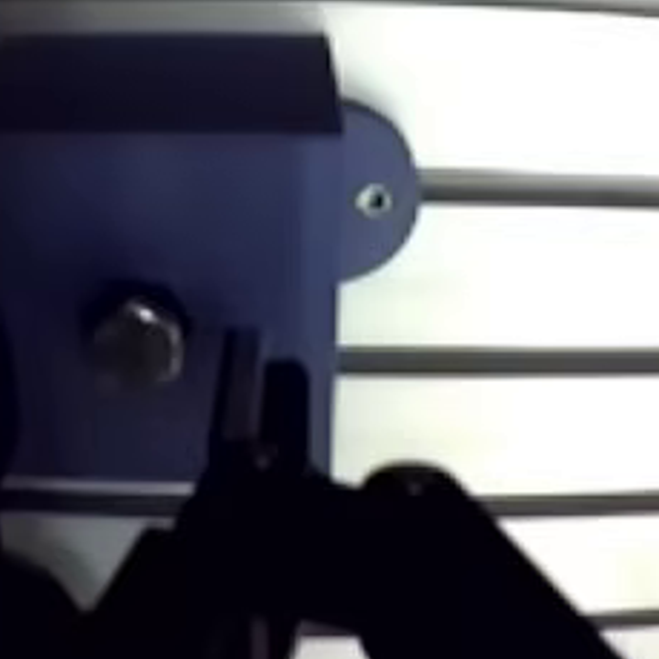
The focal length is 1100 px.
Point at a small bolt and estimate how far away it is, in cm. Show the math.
Location: (138, 330)
Opposite edges: (90, 342), (184, 342)
Size in pixels = 184 − 90 = 94 px
Actual size ≈ 1.7 cm
Distance from the camera = focal length × actual size ÷ size in pixels = 1100 × 1.7 ÷ 94 = 19.9 cm
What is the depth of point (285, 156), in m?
0.185
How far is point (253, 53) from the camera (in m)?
0.232
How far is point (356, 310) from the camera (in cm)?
28.1
